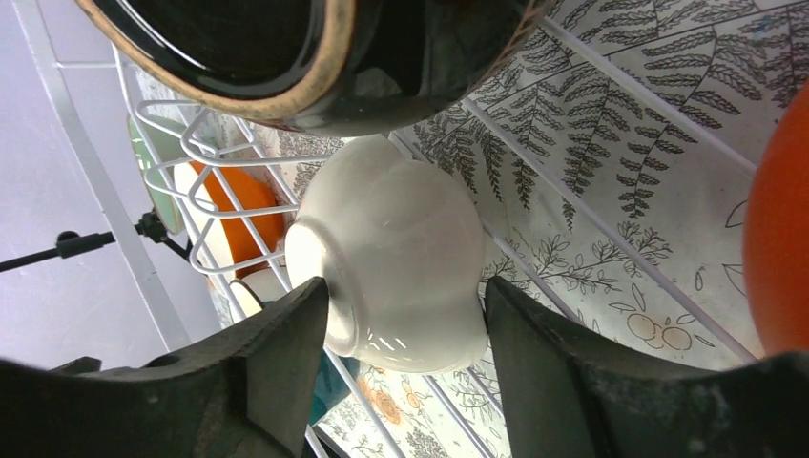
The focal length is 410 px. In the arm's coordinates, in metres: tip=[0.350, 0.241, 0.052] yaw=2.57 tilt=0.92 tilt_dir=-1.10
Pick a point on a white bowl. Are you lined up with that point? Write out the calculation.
White bowl: at (401, 258)
Where the gripper would land if it went straight down: (406, 284)
Error right in the image ≈ 0.008 m
Error up in the image ≈ 0.018 m
Image right, in the arm's axes = (cos(yaw), sin(yaw)) = (cos(2.57), sin(2.57)) = (-0.841, 0.541)
Image up, in the arm's axes = (-sin(yaw), cos(yaw)) = (-0.541, -0.841)
Move = error right × image right + error up × image up = 0.008 × (-0.841, 0.541) + 0.018 × (-0.541, -0.841) = (-0.016, -0.011) m
Goal = tip + move = (0.350, 0.241) + (-0.016, -0.011) = (0.334, 0.230) m
Distance to move = √((-0.016)² + (-0.011)²) = 0.019 m
Lined up (within 0.02 m)? 0.019 < 0.02, so yes
